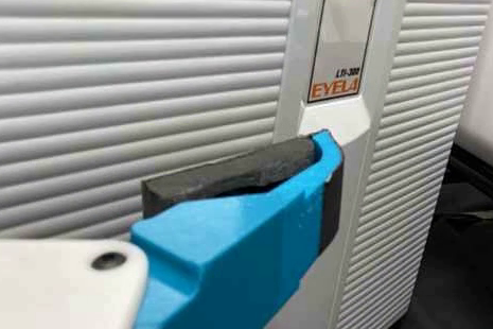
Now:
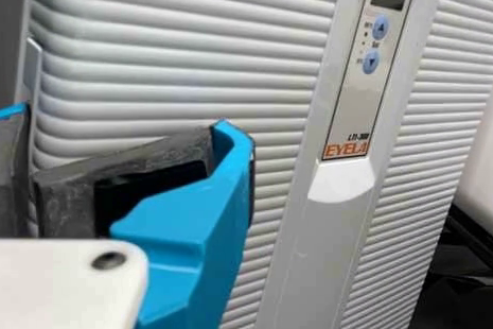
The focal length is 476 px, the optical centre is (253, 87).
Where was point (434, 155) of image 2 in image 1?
[432, 87]
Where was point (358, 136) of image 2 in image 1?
[348, 71]
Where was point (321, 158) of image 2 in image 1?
[307, 101]
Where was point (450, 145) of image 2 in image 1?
[448, 75]
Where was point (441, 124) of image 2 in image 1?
[438, 51]
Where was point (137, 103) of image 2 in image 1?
[59, 47]
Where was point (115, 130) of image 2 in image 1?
[33, 85]
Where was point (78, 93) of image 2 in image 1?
out of view
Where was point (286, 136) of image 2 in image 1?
[262, 77]
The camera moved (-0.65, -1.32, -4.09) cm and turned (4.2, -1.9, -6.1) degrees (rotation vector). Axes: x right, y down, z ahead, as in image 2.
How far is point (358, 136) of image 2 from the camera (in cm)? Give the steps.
In image 1: (348, 71)
Lens distortion: small
Without the rotation = (348, 71) rotated by (-4.2, 1.9, 6.1) degrees = (364, 117)
Shift in y = 117 − 136 = -19 px
Pixels from centre = 117 − 87 = 30 px
Depth = (focal length × move down − pixels from centre × move ahead) ÷ shift = (476 × (-1.32) − 30 × (-4.09)) ÷ (-19) = (-628.32 − (-122.7)) ÷ (-19) = -505.62 ÷ (-19) = 26.6 cm
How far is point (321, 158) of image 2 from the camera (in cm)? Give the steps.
In image 1: (307, 101)
Lens distortion: small
Without the rotation = (307, 101) rotated by (-4.2, 1.9, 6.1) degrees = (320, 143)
Shift in y = 143 − 158 = -15 px
Pixels from centre = 143 − 87 = 56 px
Depth = (focal length × move down − pixels from centre × move ahead) ÷ shift = (476 × (-1.32) − 56 × (-4.09)) ÷ (-15) = (-628.32 − (-229.04)) ÷ (-15) = -399.28 ÷ (-15) = 26.6 cm
